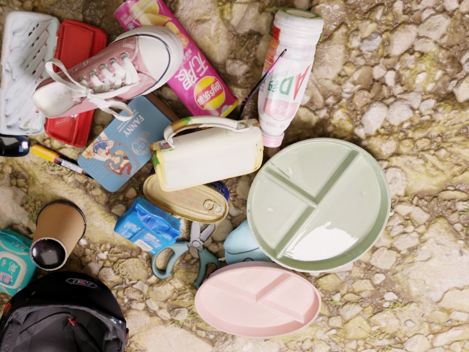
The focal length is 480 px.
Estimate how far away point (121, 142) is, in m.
0.752
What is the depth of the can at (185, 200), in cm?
82.2
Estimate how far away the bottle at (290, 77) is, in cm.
70.6
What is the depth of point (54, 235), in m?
0.807
